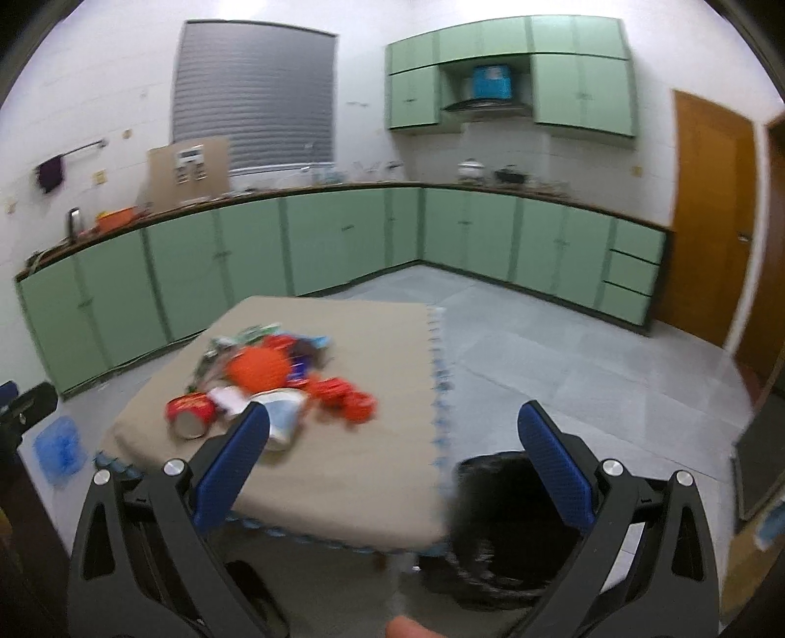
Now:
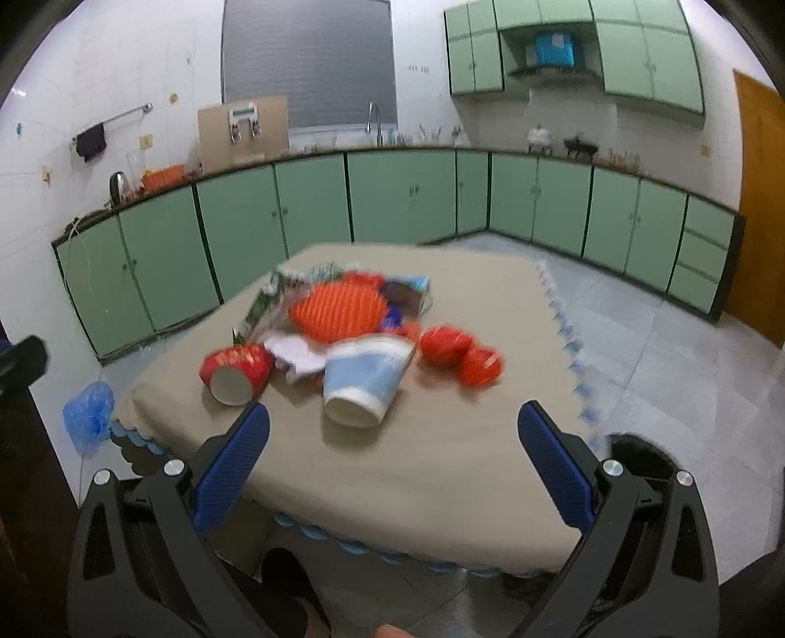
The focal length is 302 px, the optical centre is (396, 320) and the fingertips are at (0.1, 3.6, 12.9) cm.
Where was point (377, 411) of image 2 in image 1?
[281, 440]
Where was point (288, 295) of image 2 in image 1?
[224, 355]
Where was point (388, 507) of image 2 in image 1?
[292, 501]
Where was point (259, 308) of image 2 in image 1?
[204, 366]
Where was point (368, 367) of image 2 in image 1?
[274, 411]
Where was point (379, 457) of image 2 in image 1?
[288, 470]
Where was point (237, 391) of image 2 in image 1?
[194, 428]
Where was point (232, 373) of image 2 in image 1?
[189, 414]
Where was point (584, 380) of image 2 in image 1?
[445, 414]
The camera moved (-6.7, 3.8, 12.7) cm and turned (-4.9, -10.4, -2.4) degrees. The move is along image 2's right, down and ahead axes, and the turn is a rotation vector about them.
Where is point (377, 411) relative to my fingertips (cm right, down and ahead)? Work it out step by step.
In image 1: (281, 440)
Lens distortion: too large to triangulate
Depth by eye ≈ 22.9 cm
Right of the camera ≈ -1.4 cm
Down from the camera ≈ 7.1 cm
From the fingertips = (right, down, depth) - fingertips = (-1.4, 7.1, 22.9) - (0.1, 3.6, 12.9) = (-1.5, 3.5, 10.0) cm
Between the fingers? no
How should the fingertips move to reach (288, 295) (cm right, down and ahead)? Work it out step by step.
In image 1: (224, 355)
Lens distortion: too large to triangulate
Depth by eye ≈ 32.4 cm
Right of the camera ≈ -12.2 cm
Down from the camera ≈ -2.9 cm
From the fingertips = (right, down, depth) - fingertips = (-12.2, -2.9, 32.4) - (0.1, 3.6, 12.9) = (-12.3, -6.5, 19.5) cm
Between the fingers? no
